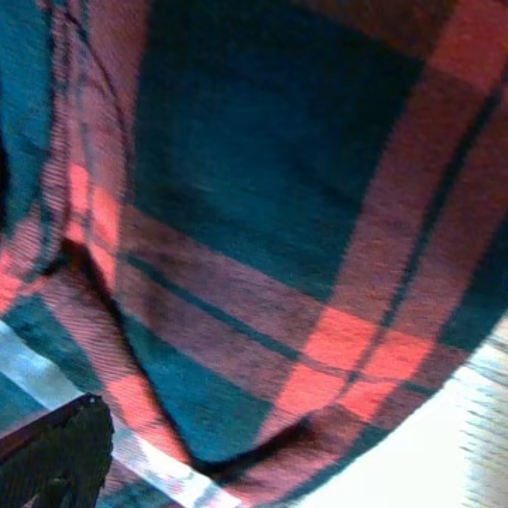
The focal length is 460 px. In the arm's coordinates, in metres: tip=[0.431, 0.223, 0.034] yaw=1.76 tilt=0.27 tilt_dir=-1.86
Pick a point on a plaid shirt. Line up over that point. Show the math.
Plaid shirt: pixel (117, 140)
Where the gripper would land: (352, 329)
Gap right in the image ~ -0.070 m
Gap up in the image ~ 0.050 m
Image right, in the arm's axes = (cos(yaw), sin(yaw)) = (cos(1.76), sin(1.76)) = (-0.188, 0.982)
Image up, in the arm's axes = (-sin(yaw), cos(yaw)) = (-0.982, -0.188)
Move = gap right * image right + gap up * image up = -0.070 * (-0.188, 0.982) + 0.050 * (-0.982, -0.188) = (-0.036, -0.078) m
Goal = tip + move = (0.431, 0.223) + (-0.036, -0.078) = (0.395, 0.145) m
Length of the move = sqrt((-0.036)**2 + (-0.078)**2) = 0.086 m
Lined up before the move (within 0.02 m)? 0.086 >= 0.02, so no
